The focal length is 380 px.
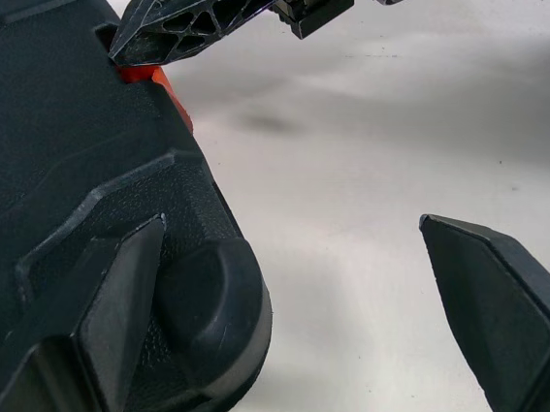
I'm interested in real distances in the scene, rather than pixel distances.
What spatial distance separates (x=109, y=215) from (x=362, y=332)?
0.323 ft

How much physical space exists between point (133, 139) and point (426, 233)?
9.1cm

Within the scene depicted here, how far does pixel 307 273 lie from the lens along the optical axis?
0.512ft

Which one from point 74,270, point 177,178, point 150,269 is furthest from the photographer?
point 177,178

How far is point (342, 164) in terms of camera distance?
0.602 ft

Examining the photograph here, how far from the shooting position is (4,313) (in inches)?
3.67

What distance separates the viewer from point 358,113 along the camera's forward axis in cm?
20.0

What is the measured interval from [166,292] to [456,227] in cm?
6.9

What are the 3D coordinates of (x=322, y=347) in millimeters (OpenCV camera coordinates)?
(17, 52, 141)

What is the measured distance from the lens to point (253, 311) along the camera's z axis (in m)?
0.09

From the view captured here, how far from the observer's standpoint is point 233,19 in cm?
13.3

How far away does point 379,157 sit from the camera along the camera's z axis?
186mm

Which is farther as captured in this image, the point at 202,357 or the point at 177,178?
the point at 177,178

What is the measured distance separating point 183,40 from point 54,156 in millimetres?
59

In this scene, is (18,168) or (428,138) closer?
(18,168)

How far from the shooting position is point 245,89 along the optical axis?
207 millimetres

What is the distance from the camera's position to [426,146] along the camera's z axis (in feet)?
0.62

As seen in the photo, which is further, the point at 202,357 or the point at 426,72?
the point at 426,72

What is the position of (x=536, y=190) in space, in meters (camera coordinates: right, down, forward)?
(0.121, -0.007, 0.179)

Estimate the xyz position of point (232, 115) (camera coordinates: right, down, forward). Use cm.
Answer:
(-2.2, -4.7, 19.8)

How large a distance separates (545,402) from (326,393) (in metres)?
0.08

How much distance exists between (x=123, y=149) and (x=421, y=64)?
0.18 meters

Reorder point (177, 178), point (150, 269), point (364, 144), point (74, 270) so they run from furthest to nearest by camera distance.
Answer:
point (364, 144) > point (177, 178) > point (150, 269) > point (74, 270)
